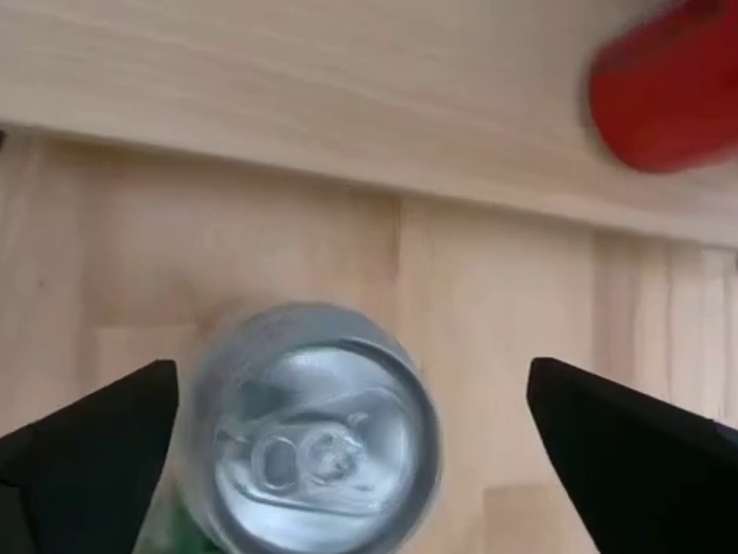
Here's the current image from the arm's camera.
If a scanner moves across this frame left to right, which of the slim can at x=308, y=437 or the red can at x=707, y=81 gets scanned earlier? the slim can
On the horizontal interval spanning the centers of the slim can at x=308, y=437 and the red can at x=707, y=81, which end, left or right, is the slim can at x=308, y=437 at? left
